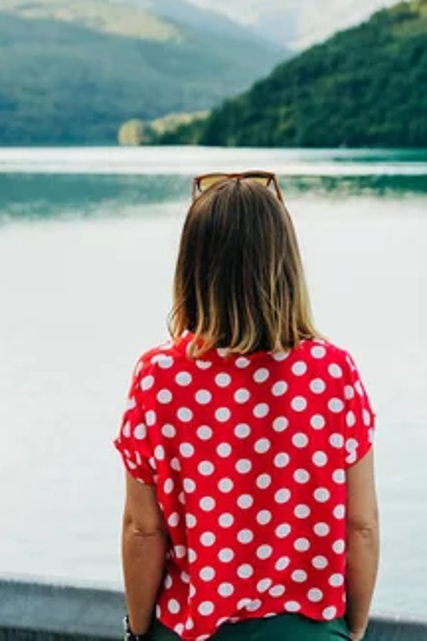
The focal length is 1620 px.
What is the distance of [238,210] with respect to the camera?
2.44 m

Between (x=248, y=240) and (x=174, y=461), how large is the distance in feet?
1.17

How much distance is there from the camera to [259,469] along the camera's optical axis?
247 centimetres

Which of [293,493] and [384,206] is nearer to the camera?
[293,493]

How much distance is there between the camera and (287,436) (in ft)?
8.02

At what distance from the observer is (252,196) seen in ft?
7.99

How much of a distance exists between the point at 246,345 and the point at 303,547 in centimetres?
33

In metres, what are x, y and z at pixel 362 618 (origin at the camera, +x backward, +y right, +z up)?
(-2.52, 0.23, -0.46)

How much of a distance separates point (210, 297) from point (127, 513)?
37 centimetres

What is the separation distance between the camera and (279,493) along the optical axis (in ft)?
8.10

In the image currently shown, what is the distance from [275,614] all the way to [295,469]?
0.74ft

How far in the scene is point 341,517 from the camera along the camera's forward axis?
2.49 metres

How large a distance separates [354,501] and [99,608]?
0.49 meters

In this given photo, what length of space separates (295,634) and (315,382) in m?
0.38

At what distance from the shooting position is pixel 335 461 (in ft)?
8.06

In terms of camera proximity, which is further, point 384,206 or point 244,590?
point 384,206

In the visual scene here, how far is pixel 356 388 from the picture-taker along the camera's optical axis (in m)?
2.49

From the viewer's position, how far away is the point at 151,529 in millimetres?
2535

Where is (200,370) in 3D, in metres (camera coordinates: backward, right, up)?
(-2.45, -0.02, -0.08)

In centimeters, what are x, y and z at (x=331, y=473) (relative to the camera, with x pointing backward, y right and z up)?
(-246, 18, -23)

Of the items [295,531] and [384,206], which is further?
[384,206]
